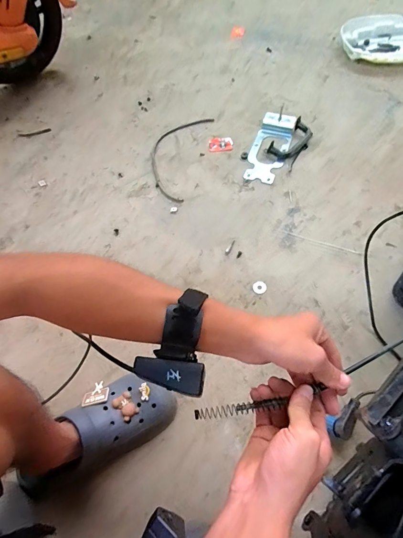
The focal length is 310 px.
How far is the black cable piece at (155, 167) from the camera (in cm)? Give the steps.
Edge pixels: (204, 118), (171, 202)
Physical size ≈ 26.2 cm
Apparent size = √((204 − 171)² + (202 − 118)²) = 90 px
Depth = focal length × physical size / apparent size = 310 × 26.2 / 90 = 90.2 cm
